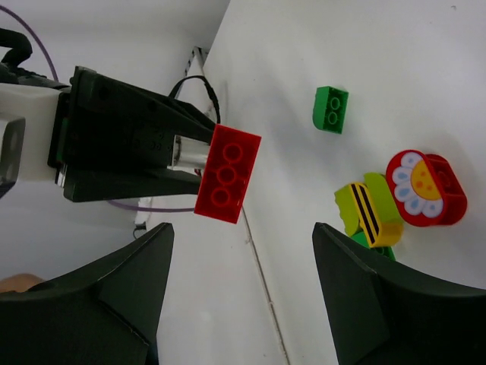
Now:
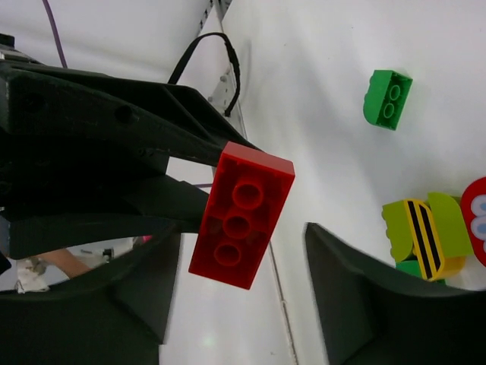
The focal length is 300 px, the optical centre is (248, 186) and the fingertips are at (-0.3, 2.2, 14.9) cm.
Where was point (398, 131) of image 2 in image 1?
[343, 134]
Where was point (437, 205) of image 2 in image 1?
[371, 183]
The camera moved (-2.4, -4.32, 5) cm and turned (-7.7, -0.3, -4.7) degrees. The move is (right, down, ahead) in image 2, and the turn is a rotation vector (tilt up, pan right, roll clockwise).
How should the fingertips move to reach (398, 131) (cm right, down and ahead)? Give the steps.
Match in image 1: (343, 134)
Lens distortion: small
Corrected for the turn = (343, 134) rotated by (7.7, 0.3, 4.7) degrees = (354, 100)
Shift in x = 354 − 398 = -44 px
Pixels from centre = 354 − 248 = 106 px
Depth = (focal length × move right − pixels from centre × move ahead) ÷ shift = (300 × (-2.4) − 106 × 5) ÷ (-44) = (-720 − 530) ÷ (-44) = -1250 ÷ (-44) = 28.4 cm
Right of the camera = (x − centre x) × depth ÷ focal length = (398 − 248) × 28.4 ÷ 300 = 14.2 cm
Down from the camera = (y − centre y) × depth ÷ focal length = (131 − 186) × 28.4 ÷ 300 = -5.2 cm
Offset = (right, down, depth) − fingertips = (14.2, -5.2, 28.4) − (-0.3, 2.2, 14.9) = (14.5, -7.4, 13.5) cm
Would the fingertips close on that exact spot? no
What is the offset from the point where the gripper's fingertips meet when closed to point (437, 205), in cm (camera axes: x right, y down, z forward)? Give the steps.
Match in image 1: (371, 183)
Lens distortion: small
Corrected for the turn = (371, 183) rotated by (7.7, 0.3, 4.7) degrees = (375, 153)
Shift in x = 375 − 437 = -62 px
Pixels from centre = 375 − 248 = 127 px
Depth = (focal length × move right − pixels from centre × move ahead) ÷ shift = (300 × (-2.4) − 127 × 5) ÷ (-62) = (-720 − 635) ÷ (-62) = -1355 ÷ (-62) = 21.9 cm
Right of the camera ≈ 14.0 cm
Down from the camera ≈ 1.4 cm
Offset = (right, down, depth) − fingertips = (14.0, 1.4, 21.9) − (-0.3, 2.2, 14.9) = (14.3, -0.8, 7.0) cm
Would the fingertips close on that exact spot? no
